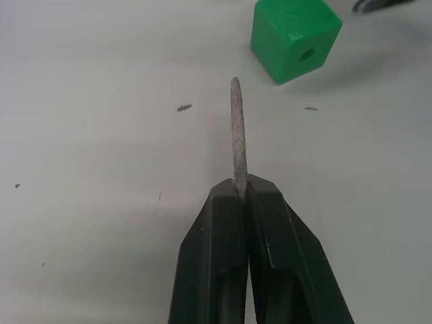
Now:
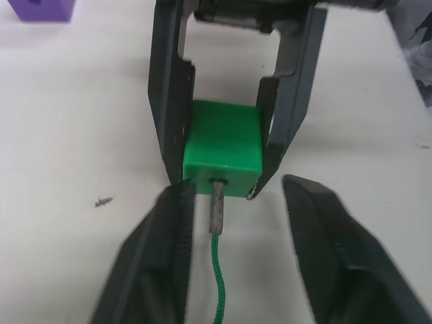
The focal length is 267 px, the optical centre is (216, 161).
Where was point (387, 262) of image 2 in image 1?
on the gripper
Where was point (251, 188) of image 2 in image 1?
moved
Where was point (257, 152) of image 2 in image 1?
moved
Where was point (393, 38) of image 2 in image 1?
out of view
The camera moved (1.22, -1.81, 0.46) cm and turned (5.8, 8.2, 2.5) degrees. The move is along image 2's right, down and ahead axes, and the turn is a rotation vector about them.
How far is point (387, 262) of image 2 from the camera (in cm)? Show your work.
Match in image 1: it moves with the camera, so can't triangulate
Estimated depth ≈ 6.2 cm
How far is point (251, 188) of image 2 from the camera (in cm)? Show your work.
Match in image 1: it moved, so can't triangulate
Estimated depth ≈ 10.5 cm
